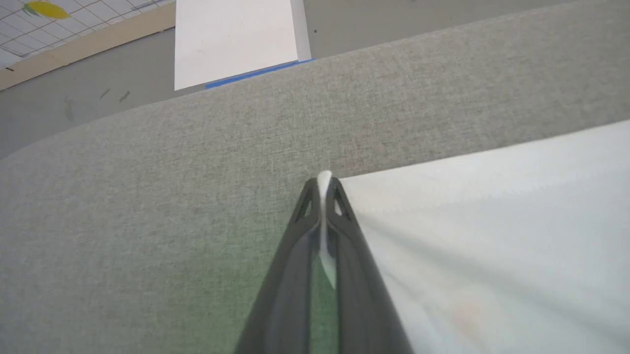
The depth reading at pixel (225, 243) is 4 inches.
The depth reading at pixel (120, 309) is 5 inches.
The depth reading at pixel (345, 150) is 5 inches.
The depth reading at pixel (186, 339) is 4 inches.
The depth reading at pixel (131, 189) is 5 inches.
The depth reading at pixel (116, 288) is 5 inches.
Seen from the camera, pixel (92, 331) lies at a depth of 5 inches.
